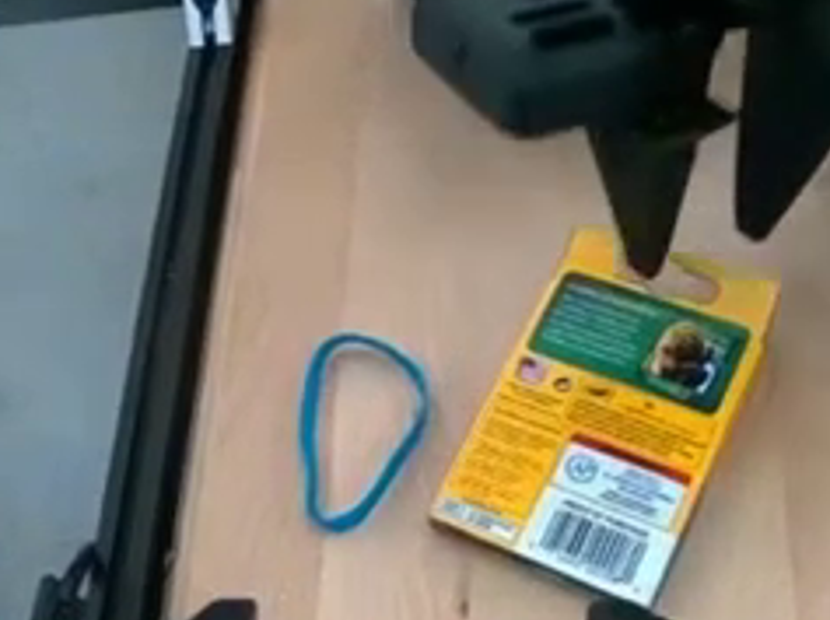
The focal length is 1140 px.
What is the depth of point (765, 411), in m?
0.35
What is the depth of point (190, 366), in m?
0.41
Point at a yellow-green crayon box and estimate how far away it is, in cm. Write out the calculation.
Position in the image: (600, 429)
Opposite edges: (510, 360), (721, 454)
Span in the image = sqrt((721 - 510)**2 + (454 - 360)**2) = 231 px
True span ~ 7.1 cm
Depth = focal length * true span / span in the image = 1140 * 7.1 / 231 = 35.0 cm
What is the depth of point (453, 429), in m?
0.37
